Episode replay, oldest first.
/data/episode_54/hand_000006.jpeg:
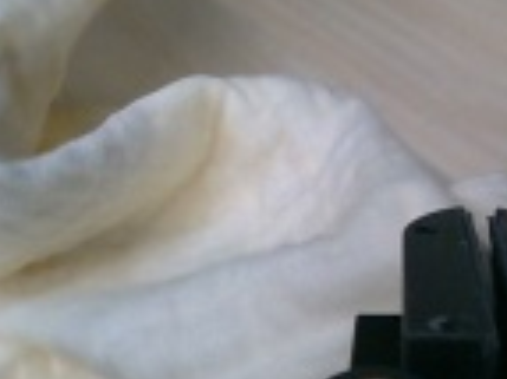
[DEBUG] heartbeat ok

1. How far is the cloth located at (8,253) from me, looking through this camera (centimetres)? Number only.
15.9
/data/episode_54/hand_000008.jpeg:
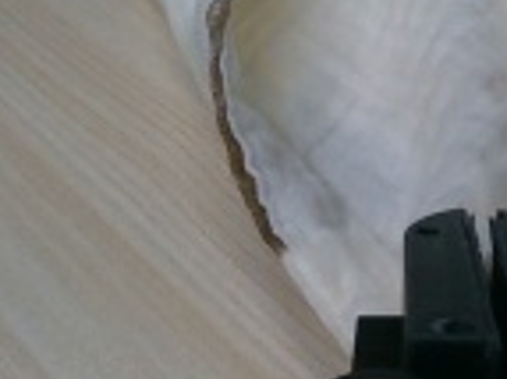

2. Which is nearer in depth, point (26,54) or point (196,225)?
point (196,225)
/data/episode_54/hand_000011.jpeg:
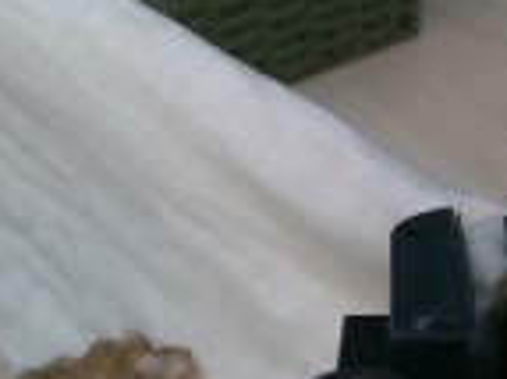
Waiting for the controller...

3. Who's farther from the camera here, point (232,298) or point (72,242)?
point (72,242)
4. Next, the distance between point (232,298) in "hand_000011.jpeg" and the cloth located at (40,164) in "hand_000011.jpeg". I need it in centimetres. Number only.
4.7
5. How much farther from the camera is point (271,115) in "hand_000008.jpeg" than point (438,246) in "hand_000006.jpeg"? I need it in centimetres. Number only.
8.6
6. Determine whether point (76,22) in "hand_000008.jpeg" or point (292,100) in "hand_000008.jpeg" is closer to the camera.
point (292,100) in "hand_000008.jpeg"
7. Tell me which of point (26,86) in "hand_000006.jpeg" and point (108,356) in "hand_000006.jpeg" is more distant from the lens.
point (26,86) in "hand_000006.jpeg"
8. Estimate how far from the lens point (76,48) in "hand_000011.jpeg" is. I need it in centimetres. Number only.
13.7
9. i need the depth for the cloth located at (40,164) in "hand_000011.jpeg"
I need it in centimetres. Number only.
14.8
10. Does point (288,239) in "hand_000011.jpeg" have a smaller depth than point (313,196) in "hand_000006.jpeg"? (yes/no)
Yes
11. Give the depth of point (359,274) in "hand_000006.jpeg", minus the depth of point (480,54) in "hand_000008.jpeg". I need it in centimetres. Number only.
-4.0
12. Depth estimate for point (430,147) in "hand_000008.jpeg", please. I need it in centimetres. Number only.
15.2
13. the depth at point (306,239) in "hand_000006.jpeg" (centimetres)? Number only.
13.9
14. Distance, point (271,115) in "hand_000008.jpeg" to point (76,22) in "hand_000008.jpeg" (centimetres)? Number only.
6.4
